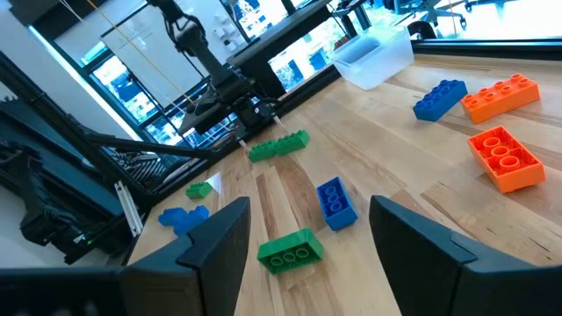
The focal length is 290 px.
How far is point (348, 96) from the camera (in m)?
0.604
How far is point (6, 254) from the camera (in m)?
2.206
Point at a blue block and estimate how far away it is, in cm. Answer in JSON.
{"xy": [448, 93], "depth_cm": 37.5}
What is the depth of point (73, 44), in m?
2.938
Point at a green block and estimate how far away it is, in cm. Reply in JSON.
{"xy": [291, 251], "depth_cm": 29.8}
